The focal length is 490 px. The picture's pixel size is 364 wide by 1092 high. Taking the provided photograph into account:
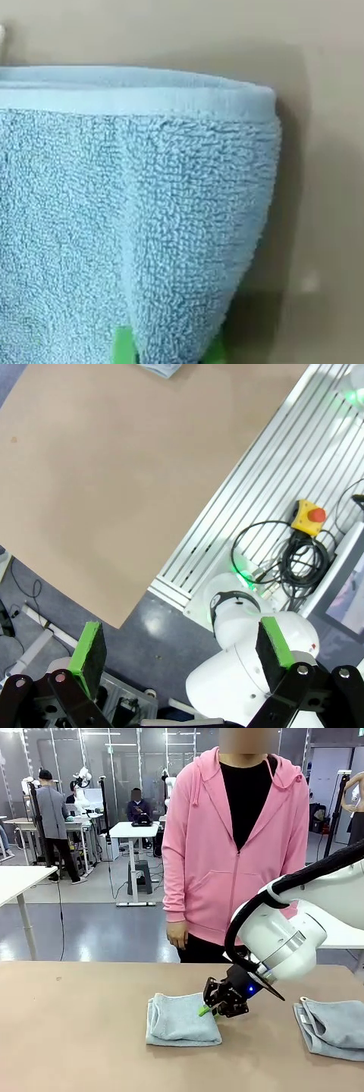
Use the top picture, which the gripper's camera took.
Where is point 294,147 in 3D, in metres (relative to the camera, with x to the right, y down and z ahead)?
(0.030, -0.010, 0.129)

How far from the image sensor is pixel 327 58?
119 millimetres

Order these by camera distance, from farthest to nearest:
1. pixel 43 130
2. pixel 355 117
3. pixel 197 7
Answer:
pixel 43 130
pixel 197 7
pixel 355 117

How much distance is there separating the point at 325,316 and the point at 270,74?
70 mm

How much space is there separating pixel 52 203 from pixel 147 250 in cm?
5.1

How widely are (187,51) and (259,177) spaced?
4.8 cm

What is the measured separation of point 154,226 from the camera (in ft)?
0.419

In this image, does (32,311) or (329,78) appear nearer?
(329,78)

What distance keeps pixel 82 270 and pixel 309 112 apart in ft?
0.304

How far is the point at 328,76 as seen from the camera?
120 millimetres

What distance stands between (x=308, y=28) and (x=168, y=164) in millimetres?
51

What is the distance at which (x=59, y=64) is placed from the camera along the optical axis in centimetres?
18.4

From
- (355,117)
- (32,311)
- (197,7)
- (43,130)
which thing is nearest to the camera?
(355,117)

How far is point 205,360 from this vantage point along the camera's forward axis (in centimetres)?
13.3

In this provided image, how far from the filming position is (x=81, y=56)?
6.91 inches

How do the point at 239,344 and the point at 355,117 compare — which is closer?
the point at 355,117

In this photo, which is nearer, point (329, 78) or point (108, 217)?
point (329, 78)

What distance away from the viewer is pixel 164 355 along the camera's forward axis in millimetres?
132

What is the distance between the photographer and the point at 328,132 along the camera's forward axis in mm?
122

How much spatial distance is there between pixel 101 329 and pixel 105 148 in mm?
65

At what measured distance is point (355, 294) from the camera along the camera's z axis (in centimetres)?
12.5

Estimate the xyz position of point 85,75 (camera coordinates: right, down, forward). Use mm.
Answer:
(-35, -38, 170)

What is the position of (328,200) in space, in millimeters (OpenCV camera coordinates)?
(39, 5, 126)
